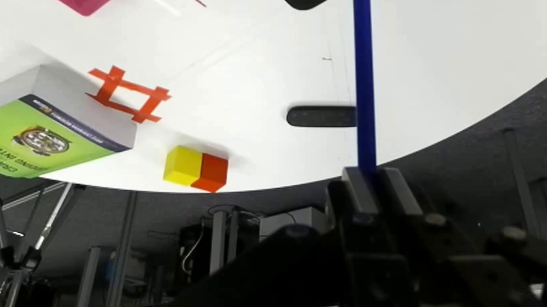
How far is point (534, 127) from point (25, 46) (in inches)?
87.15

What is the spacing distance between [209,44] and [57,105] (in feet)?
0.819

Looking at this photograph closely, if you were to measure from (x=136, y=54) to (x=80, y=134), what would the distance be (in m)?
0.189

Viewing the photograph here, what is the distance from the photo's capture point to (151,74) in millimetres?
688

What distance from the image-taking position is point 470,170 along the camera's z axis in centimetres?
265.2

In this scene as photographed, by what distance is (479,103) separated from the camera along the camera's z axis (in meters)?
0.680

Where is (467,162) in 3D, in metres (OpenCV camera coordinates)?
(1.031, 0.050, 2.577)

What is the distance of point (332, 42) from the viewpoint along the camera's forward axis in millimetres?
594

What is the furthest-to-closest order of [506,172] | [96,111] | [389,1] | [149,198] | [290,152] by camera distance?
[149,198] → [506,172] → [290,152] → [96,111] → [389,1]

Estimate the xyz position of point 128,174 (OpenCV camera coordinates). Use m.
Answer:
(-0.285, 0.042, 0.978)

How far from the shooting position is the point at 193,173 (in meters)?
0.880

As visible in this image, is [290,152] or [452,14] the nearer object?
[452,14]

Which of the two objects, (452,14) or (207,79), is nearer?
(452,14)

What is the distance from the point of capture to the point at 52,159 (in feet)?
2.759

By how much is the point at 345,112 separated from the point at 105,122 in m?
0.368

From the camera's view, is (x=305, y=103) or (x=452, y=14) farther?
(x=305, y=103)

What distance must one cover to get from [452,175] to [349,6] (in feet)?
7.800

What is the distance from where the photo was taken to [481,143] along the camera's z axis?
2.389m

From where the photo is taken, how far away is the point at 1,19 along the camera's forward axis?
58.7cm

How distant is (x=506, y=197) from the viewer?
9.649 feet

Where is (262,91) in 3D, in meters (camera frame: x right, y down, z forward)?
(-0.016, -0.089, 0.701)

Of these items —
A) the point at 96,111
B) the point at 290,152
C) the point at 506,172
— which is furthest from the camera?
the point at 506,172

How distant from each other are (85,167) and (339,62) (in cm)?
57.0
